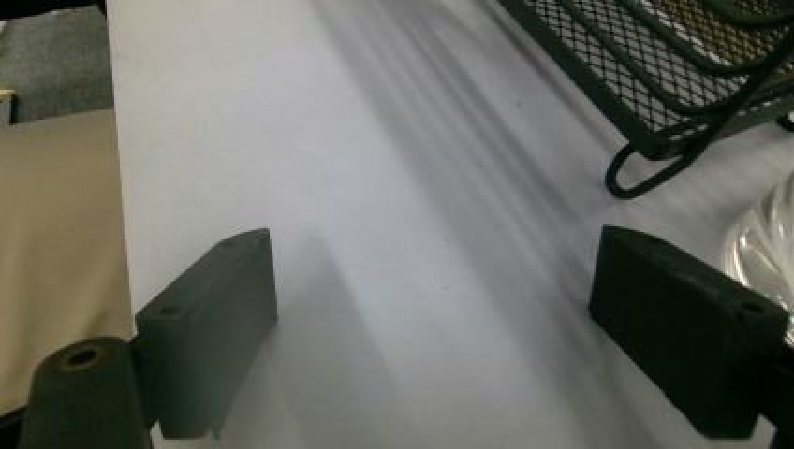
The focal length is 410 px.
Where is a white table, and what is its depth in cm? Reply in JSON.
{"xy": [375, 141], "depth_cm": 13.0}
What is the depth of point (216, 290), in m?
0.07
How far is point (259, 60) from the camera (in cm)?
15.3
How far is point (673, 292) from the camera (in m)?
0.07
